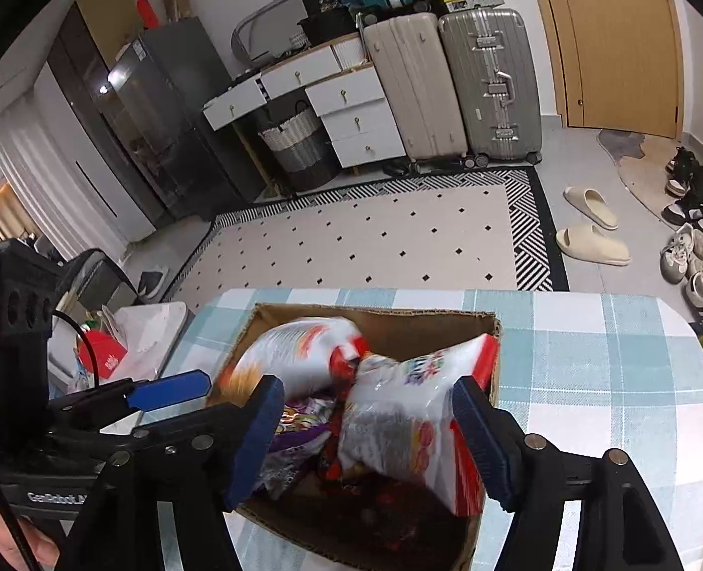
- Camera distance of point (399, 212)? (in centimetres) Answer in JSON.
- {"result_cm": 126.3}
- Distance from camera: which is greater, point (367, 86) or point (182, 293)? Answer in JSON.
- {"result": "point (182, 293)"}
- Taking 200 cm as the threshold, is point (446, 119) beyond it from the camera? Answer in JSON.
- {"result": false}
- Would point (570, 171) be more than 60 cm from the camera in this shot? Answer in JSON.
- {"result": true}
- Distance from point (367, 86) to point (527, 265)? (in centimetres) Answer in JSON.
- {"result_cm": 100.2}
